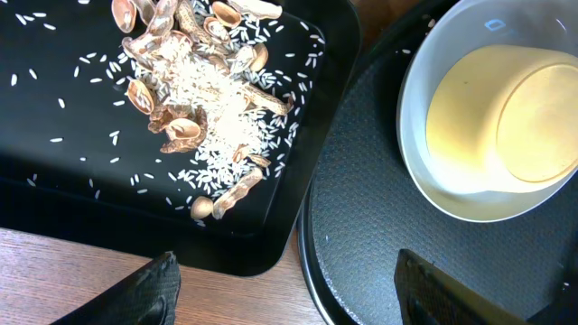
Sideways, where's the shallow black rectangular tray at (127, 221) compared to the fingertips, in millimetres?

113 mm to the left, more or less.

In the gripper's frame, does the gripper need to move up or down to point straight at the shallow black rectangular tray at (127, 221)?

Shift down.

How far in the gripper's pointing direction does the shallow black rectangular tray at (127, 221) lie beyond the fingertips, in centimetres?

Around 9.5 cm to go.

